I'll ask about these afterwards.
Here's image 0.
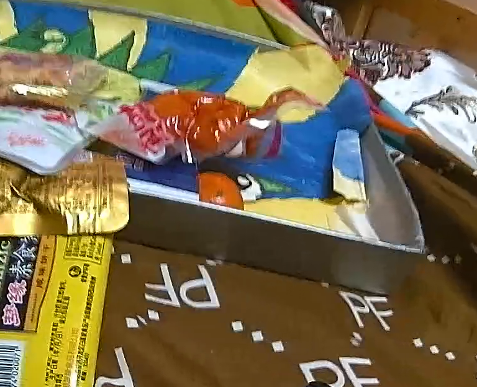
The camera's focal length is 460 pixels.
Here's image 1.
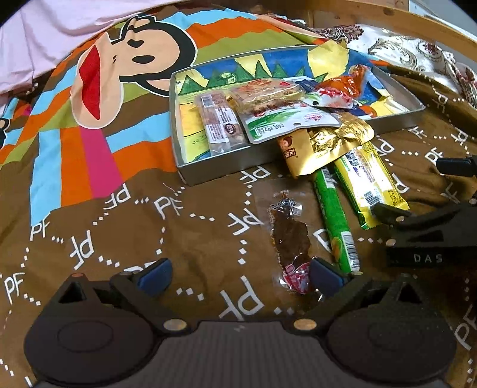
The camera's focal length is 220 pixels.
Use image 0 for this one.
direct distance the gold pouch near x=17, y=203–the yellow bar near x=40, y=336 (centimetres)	5
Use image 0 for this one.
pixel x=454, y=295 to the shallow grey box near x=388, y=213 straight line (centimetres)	6
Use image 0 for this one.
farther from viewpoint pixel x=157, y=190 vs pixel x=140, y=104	pixel x=140, y=104
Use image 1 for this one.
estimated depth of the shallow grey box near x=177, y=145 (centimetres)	24
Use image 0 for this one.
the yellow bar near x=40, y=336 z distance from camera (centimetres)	14
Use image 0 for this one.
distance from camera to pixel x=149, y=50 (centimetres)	39
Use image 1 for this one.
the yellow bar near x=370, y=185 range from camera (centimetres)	18
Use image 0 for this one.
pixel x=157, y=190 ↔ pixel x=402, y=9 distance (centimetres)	61
